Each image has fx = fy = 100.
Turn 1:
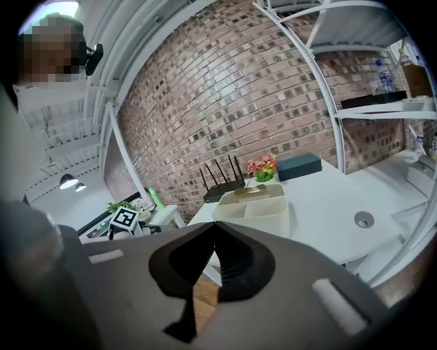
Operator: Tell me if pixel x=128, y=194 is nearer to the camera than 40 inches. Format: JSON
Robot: {"result": false}
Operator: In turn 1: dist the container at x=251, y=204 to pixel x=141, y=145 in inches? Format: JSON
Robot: {"result_in": 56.9}
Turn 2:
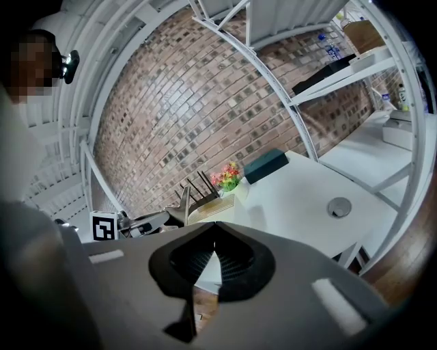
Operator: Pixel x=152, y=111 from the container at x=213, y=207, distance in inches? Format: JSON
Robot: {"result_in": 32.8}
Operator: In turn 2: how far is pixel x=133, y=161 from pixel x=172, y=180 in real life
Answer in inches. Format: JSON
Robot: {"result_in": 19.2}
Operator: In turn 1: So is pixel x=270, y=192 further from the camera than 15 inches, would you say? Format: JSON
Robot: {"result": false}
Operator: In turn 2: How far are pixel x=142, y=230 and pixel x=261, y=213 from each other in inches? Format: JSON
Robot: {"result_in": 13.9}
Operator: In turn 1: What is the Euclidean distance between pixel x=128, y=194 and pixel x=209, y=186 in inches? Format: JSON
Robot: {"result_in": 96.3}
